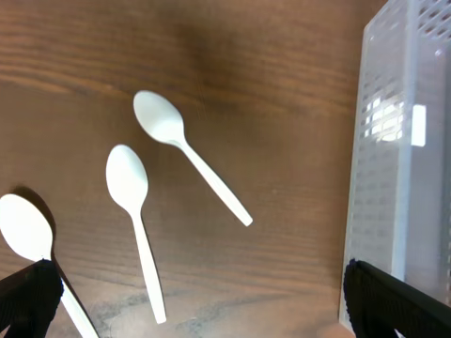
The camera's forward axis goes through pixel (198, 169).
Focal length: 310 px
Locate the white handle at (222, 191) relative to the gripper fingertips. Express the answer as x, y, z in centimeters on the camera axes x forward, y right, z down. (20.3, 2.4, -1.3)
